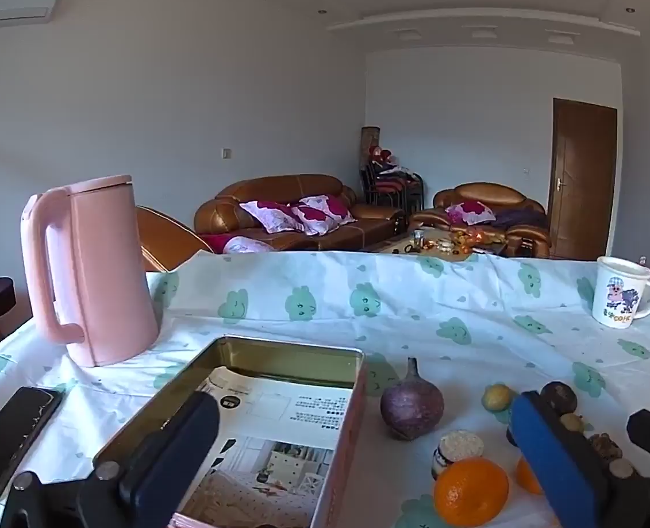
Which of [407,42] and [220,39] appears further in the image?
[407,42]

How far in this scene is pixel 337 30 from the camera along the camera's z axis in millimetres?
3779

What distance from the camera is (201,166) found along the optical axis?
273.7 centimetres

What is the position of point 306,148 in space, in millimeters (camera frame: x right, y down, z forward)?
(-232, -1301, 3820)

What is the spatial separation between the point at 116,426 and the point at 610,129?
4.953 m

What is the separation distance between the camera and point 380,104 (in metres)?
4.636

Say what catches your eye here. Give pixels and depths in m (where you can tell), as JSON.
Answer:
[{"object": "open pink tin box", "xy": [334, 482], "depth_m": 0.175}, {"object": "cartoon mug", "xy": [622, 292], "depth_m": 0.384}, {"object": "black phone", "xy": [9, 442]}, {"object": "stem", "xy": [412, 369], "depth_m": 0.266}, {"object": "pink kettle", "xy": [89, 269], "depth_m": 0.335}]

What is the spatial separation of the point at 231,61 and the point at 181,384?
3255 mm

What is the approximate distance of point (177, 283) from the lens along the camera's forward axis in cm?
50.1

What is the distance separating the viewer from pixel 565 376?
11.88 inches

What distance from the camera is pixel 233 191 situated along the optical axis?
287.9 cm

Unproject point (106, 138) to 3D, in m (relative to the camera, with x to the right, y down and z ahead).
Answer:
(-1.535, -0.893, 1.997)

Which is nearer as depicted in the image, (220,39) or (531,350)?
(531,350)

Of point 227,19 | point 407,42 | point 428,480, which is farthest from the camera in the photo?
point 407,42

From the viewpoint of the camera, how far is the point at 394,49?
14.159 feet

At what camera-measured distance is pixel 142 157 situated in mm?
2271

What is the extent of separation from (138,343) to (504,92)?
473.3 cm

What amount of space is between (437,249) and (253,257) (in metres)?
1.799
